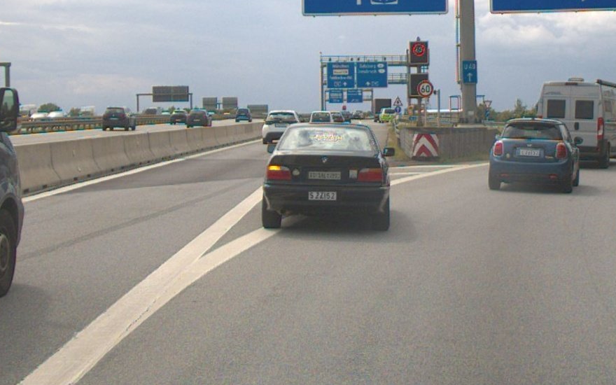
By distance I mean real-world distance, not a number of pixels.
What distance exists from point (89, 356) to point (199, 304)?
196 cm

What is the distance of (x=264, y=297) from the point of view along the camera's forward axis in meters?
9.50

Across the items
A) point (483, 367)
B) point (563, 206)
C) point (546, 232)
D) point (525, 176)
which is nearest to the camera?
point (483, 367)

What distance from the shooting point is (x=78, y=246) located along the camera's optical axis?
13055 millimetres

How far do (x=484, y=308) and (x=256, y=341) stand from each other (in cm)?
219

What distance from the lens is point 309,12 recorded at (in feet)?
145

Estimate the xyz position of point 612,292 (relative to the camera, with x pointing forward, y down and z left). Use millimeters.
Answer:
(9736, 822, -2629)

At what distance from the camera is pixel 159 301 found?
9.25m

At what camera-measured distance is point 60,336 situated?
784 cm

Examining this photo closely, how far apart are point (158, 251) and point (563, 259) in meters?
4.38

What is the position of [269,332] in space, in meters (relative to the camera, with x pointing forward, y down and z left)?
(7.91, 0.92, 0.26)

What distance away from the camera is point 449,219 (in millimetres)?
16749

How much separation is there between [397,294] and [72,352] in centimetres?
324

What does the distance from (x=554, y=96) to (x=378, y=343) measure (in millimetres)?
27214

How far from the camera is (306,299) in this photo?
368 inches

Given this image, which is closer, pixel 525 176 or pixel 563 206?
pixel 563 206

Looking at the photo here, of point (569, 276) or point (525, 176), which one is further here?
point (525, 176)

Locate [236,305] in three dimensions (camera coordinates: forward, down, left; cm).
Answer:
(914, 86, 57)

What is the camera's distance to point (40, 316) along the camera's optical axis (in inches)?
338

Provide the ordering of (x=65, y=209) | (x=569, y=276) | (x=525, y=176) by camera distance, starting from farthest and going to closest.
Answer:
(x=525, y=176) > (x=65, y=209) > (x=569, y=276)

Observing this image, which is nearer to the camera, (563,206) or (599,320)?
(599,320)

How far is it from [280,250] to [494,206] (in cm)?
726

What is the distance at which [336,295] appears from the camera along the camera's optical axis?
31.3ft
